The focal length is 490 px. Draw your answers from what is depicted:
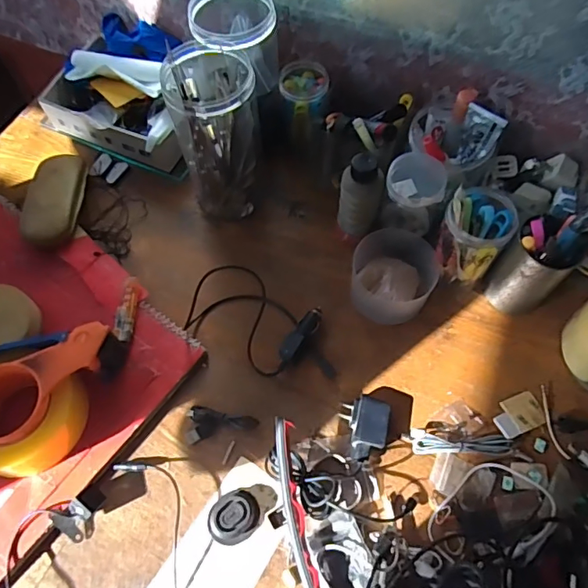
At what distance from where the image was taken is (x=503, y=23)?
51.2 cm

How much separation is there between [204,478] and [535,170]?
0.508 meters

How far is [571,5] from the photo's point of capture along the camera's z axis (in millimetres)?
476

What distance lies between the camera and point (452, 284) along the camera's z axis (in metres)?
0.603

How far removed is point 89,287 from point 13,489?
0.758ft

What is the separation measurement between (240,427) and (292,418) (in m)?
0.057

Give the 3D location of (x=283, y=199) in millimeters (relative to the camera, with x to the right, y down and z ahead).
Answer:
(-14, -128, 672)

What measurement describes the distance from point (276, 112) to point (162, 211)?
0.203 meters

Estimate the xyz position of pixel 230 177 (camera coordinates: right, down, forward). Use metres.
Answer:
(-0.078, -0.142, 0.605)

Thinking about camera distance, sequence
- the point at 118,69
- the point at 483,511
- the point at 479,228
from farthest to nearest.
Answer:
the point at 118,69 > the point at 479,228 > the point at 483,511

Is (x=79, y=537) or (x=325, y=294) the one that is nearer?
(x=79, y=537)

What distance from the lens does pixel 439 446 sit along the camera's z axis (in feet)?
1.669

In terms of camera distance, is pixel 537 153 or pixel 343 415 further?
pixel 537 153

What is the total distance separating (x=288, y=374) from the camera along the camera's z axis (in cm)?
55.8

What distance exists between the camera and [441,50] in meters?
0.557

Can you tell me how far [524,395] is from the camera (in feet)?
1.766

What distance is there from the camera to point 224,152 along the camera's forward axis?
0.580 meters

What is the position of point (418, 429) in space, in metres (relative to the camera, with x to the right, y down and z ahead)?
(0.130, 0.142, 0.515)

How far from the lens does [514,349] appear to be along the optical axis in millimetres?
570

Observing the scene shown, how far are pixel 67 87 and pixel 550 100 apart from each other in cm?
64.0

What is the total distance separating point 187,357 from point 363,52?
424 mm

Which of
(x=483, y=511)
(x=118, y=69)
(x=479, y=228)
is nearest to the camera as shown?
(x=483, y=511)

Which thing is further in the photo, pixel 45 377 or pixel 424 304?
pixel 424 304
